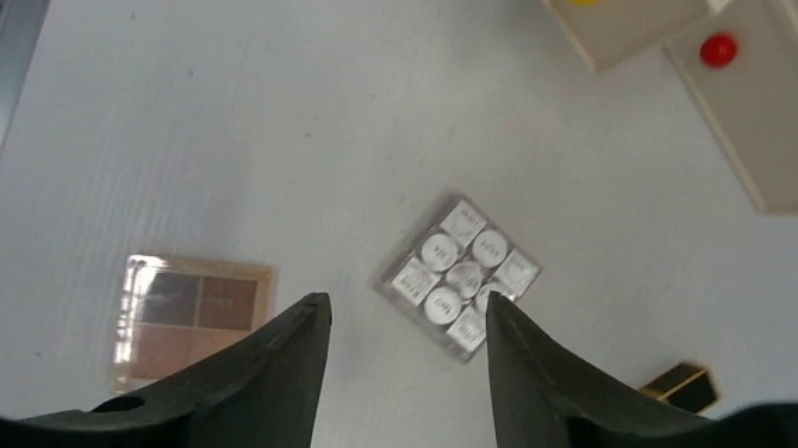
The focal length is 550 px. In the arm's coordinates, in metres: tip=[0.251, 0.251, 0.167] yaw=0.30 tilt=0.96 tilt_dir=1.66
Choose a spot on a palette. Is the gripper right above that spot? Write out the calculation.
Palette: pixel (186, 308)
Going straight down, the gripper lands at: (336, 289)
Offset right in the picture ≈ -0.074 m
Offset up in the picture ≈ -0.009 m
Picture right, in the arm's axes = (cos(yaw), sin(yaw)) = (cos(0.30), sin(0.30)) = (0.955, 0.296)
Picture up, in the arm's axes = (-sin(yaw), cos(yaw)) = (-0.296, 0.955)
Move = offset right × picture right + offset up × picture up = -0.074 × (0.955, 0.296) + (-0.009) × (-0.296, 0.955) = (-0.068, -0.030) m
Target = tip + move = (0.251, 0.251) + (-0.068, -0.030) = (0.183, 0.221) m
Distance to move = √((-0.068)² + (-0.030)²) = 0.074 m
Lined up (within 0.02 m)? 0.074 ≥ 0.02, so no
